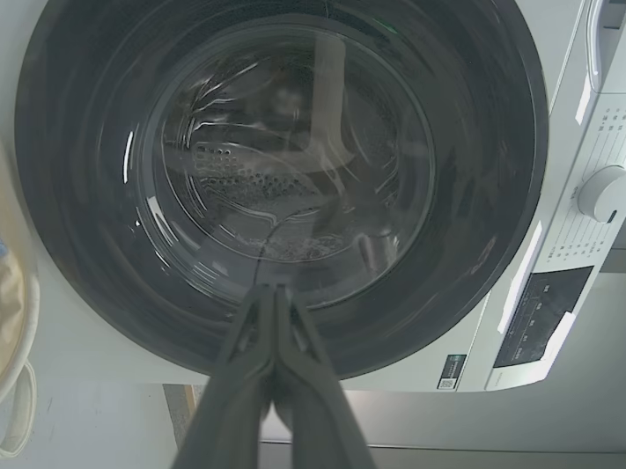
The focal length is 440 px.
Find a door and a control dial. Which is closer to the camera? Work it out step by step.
Door: pixel (285, 154), depth ≈ 46.4 cm
Control dial: pixel (607, 194), depth ≈ 41.3 cm
Comparison: 41.3 < 46.4
Answer: control dial
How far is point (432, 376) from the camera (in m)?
0.559
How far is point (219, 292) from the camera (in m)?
0.516
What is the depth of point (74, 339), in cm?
57.0
